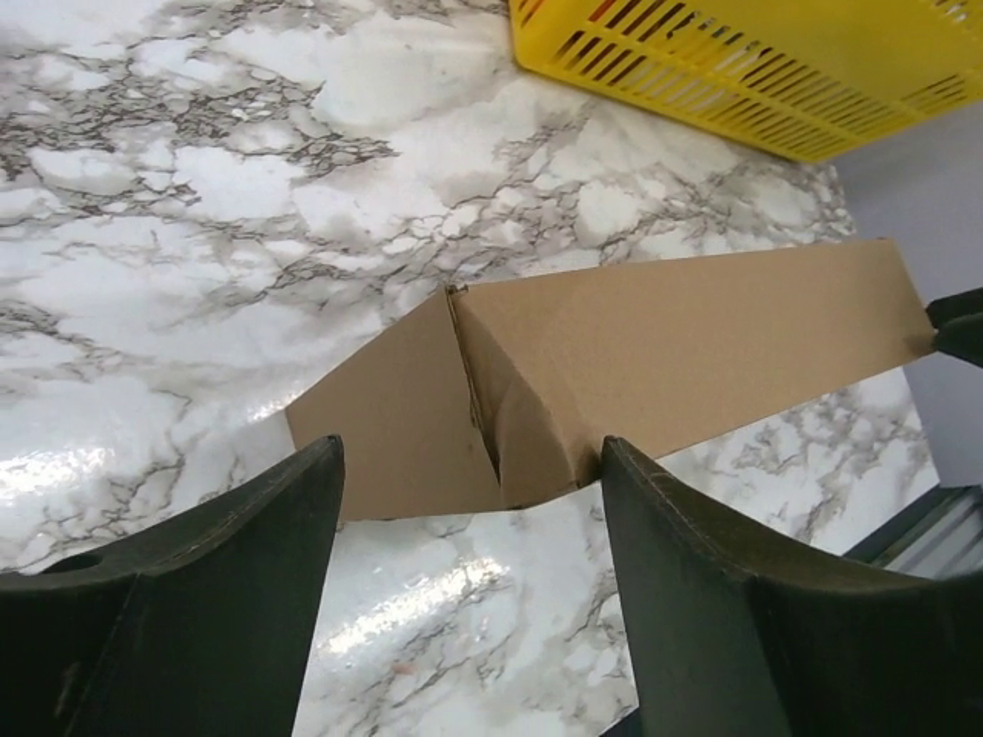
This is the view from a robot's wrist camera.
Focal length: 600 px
Scanning this image right to left, as in Arabic, would you reach the basket seen at (739, 69) after or before the centre? -> before
To hide the part of the basket seen at (739, 69), which half of the photo should you cover, the left or right? -> right
